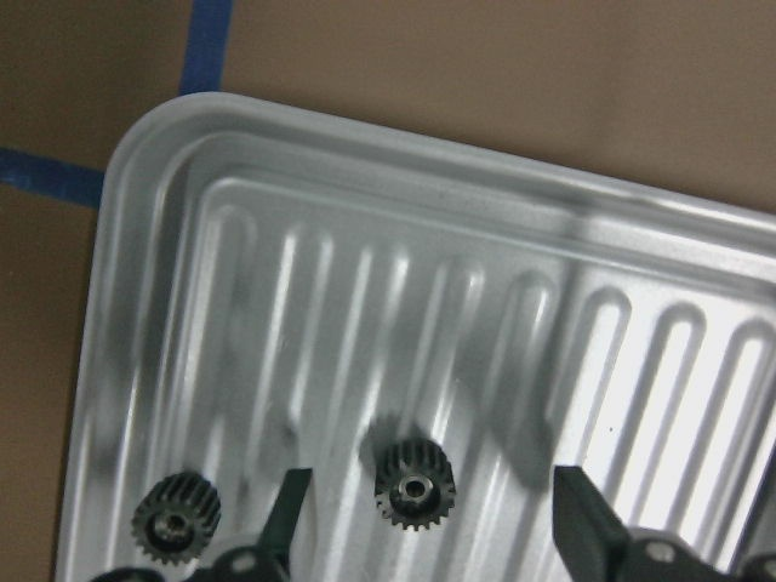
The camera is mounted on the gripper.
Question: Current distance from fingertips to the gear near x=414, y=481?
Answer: 0.5 in

